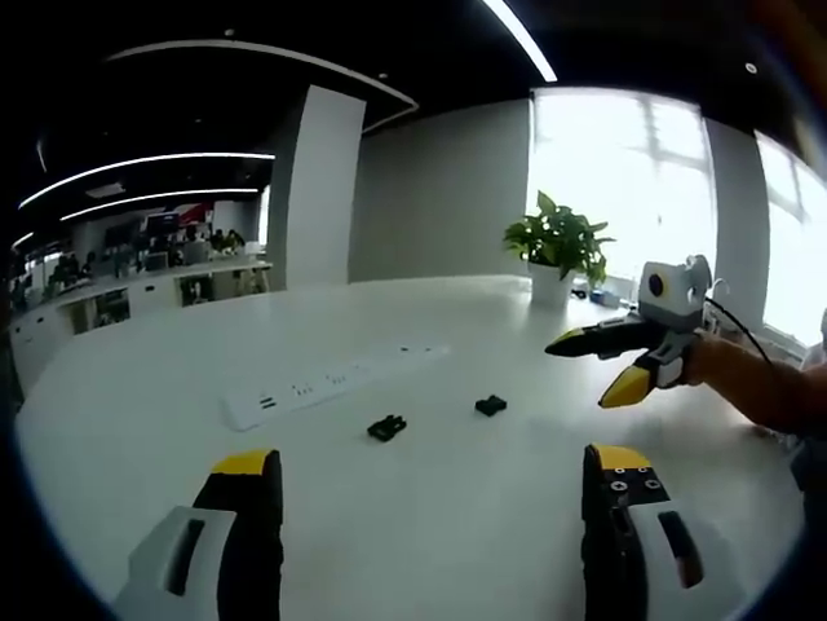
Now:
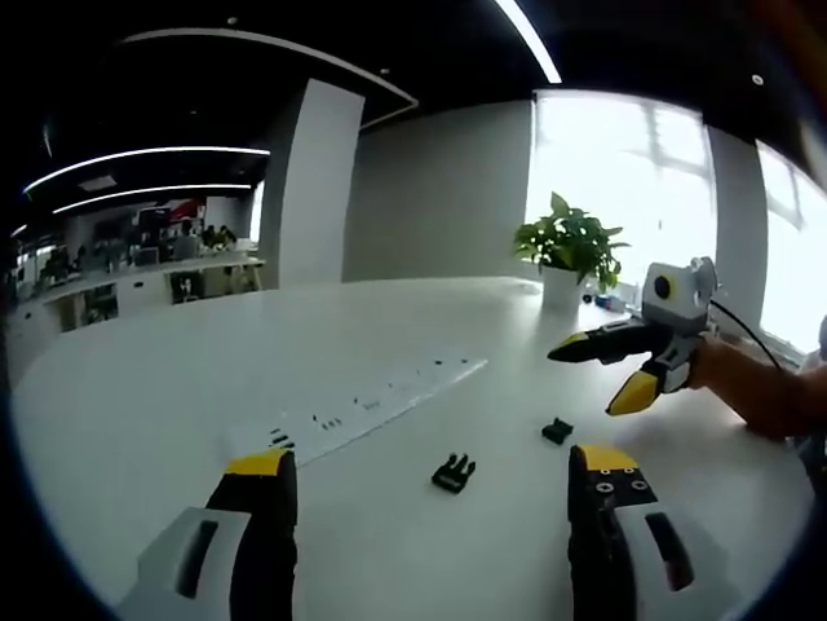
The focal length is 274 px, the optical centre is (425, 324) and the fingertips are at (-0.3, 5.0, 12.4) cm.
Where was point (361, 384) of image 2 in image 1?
[357, 375]
